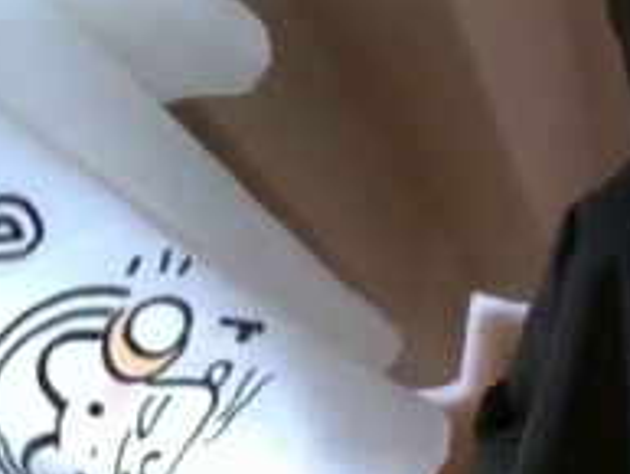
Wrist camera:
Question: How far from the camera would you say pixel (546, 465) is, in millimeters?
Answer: I'd estimate 92 mm.

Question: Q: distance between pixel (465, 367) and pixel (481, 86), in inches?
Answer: Estimated: 19.5 in.

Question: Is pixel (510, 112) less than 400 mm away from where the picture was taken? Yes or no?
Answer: no

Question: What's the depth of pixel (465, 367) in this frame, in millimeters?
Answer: I'd estimate 1215 mm.

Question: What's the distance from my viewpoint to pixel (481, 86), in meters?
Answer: Maybe 0.799 m.

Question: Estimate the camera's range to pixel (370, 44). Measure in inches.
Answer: Approximately 30.8 in.

